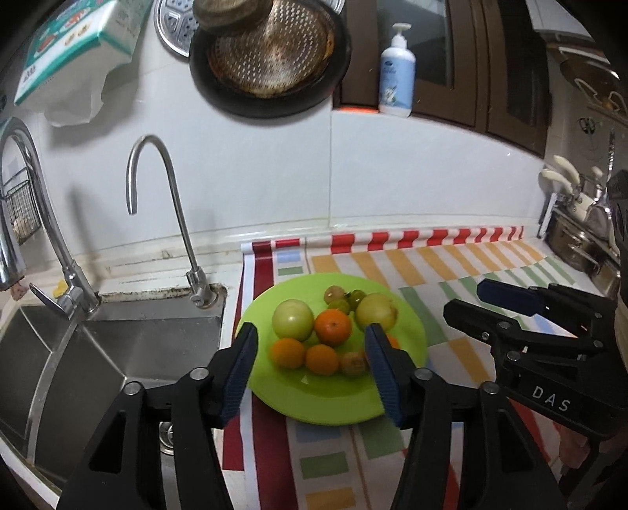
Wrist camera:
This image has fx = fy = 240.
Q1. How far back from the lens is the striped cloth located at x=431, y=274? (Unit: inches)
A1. That's 14.8 in.

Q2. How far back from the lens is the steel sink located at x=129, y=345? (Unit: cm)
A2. About 27.6 cm.

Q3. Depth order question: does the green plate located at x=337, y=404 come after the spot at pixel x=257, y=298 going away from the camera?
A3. No.

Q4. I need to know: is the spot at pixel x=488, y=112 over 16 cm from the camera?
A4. Yes.

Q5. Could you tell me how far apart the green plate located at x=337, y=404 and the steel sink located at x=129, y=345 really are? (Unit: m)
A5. Just about 0.311 m.

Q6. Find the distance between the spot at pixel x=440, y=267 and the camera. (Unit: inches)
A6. 15.5 in, roughly.

